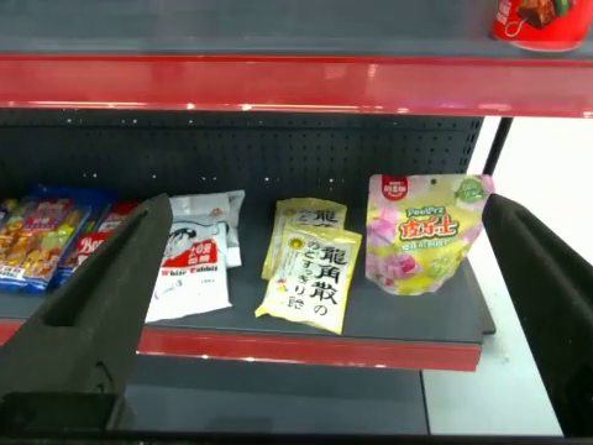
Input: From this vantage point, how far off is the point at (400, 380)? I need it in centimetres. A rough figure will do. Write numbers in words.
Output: ninety-three centimetres
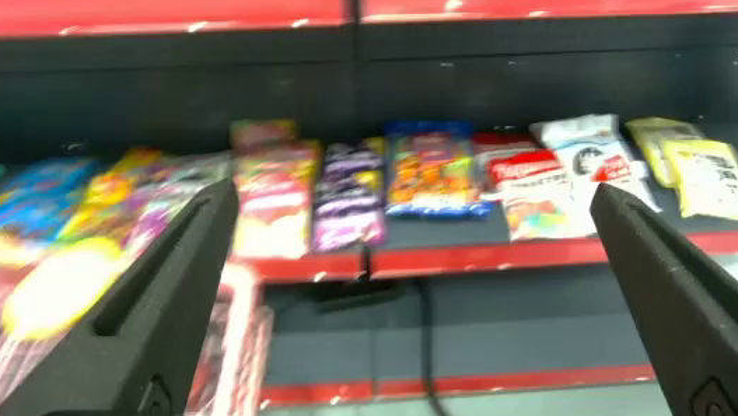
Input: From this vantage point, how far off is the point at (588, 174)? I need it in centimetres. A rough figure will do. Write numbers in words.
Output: seventy-five centimetres
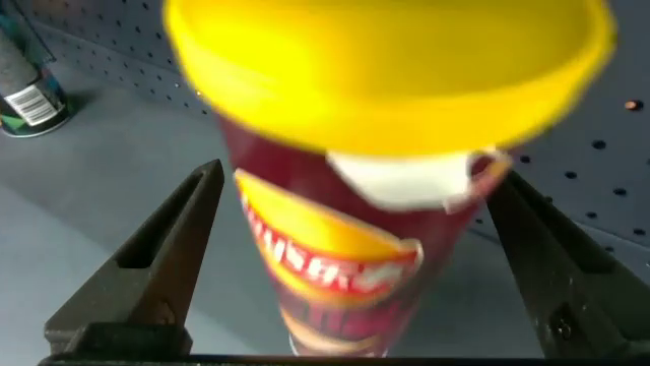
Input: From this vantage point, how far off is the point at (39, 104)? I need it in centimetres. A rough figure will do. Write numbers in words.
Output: thirty centimetres
